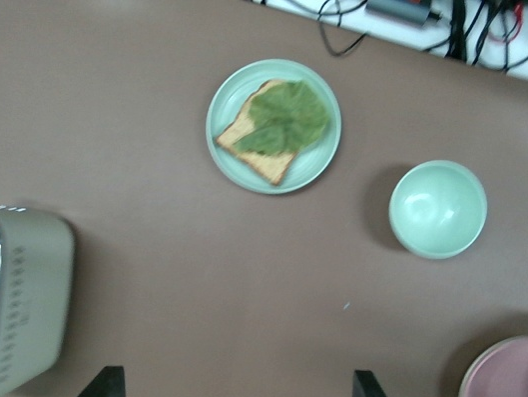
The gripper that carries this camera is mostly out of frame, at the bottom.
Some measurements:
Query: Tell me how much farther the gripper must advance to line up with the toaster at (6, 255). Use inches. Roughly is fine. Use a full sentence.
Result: Looking down the gripper's axis, the fingertips are behind the toaster at (6, 255) by 11 in.
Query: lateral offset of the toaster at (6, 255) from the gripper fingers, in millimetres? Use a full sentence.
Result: The lateral move that lines the hand up with the toaster at (6, 255) is 293 mm to the left.
